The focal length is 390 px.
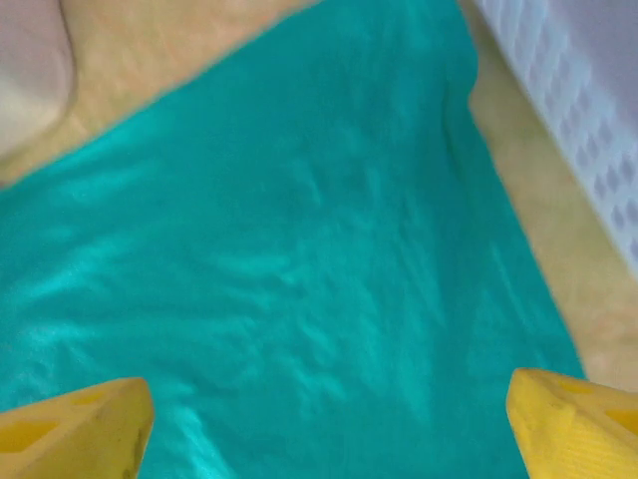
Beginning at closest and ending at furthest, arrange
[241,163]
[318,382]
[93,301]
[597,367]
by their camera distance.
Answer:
[597,367] < [318,382] < [241,163] < [93,301]

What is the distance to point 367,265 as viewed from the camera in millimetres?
210

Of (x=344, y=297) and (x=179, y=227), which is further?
(x=179, y=227)

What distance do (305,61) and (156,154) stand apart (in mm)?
119

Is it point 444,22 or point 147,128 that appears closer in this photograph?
point 444,22

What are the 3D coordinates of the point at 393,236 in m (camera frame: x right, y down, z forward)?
(0.038, -0.002, 0.208)

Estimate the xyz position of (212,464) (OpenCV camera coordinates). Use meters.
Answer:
(-0.064, 0.132, 0.227)

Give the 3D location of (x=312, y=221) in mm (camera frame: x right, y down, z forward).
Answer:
(-5, -11, 223)

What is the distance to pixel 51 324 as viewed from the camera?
0.919 feet

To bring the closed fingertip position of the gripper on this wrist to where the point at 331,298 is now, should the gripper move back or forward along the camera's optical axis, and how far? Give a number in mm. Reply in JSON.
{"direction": "forward", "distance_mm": 121}

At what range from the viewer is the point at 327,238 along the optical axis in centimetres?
21.9

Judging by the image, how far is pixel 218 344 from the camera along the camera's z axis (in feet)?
0.762

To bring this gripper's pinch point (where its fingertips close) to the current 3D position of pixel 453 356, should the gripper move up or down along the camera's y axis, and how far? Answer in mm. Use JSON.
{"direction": "down", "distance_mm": 21}

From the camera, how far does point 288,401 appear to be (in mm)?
215

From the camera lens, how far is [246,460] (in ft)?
0.720

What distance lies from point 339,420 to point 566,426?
152 mm

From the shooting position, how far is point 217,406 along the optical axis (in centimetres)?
22.9

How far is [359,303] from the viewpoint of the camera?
0.685 feet

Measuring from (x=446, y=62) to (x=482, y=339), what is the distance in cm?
14.7

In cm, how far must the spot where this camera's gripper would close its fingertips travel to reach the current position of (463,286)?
12.4

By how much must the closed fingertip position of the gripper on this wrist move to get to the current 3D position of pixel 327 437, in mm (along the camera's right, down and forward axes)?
(1, 69, 113)

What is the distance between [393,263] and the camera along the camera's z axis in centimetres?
20.6

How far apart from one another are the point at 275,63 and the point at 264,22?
32mm

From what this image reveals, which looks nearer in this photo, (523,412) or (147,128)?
(523,412)

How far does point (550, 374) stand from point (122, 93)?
313 mm

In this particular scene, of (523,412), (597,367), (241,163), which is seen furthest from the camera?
(241,163)

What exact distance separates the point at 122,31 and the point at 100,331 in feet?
0.730
